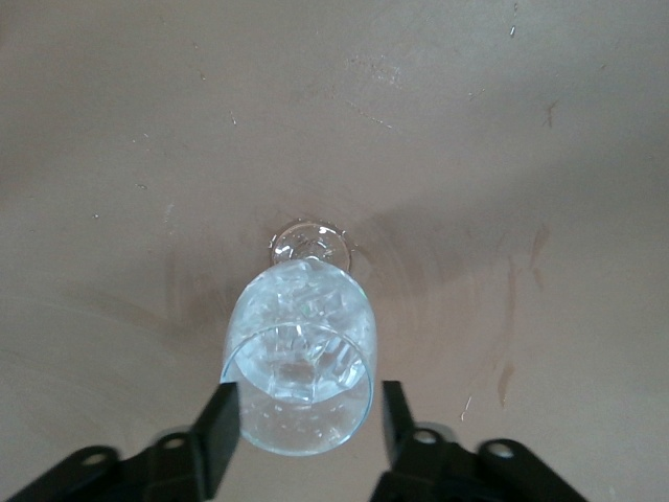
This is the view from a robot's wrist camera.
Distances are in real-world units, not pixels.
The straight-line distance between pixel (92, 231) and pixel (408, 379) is 31.4cm.
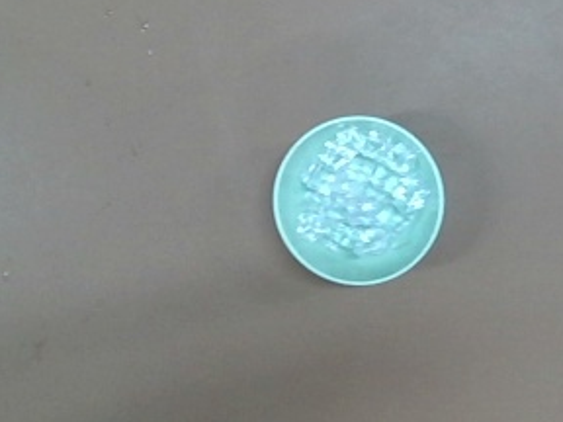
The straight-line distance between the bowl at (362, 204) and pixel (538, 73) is 18.4cm.
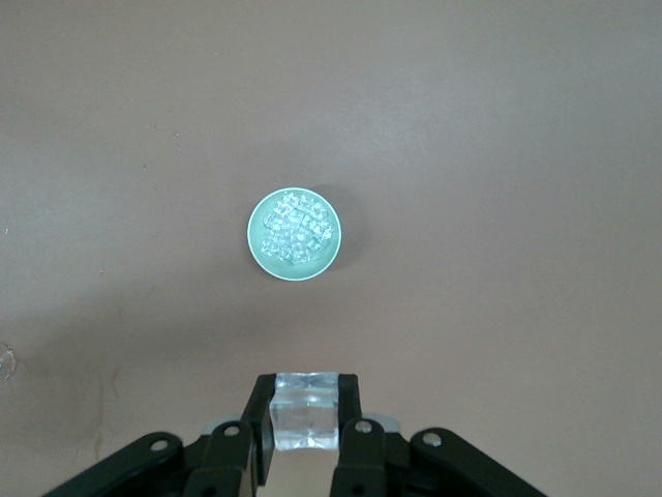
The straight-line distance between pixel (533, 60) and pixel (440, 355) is 47.4cm.
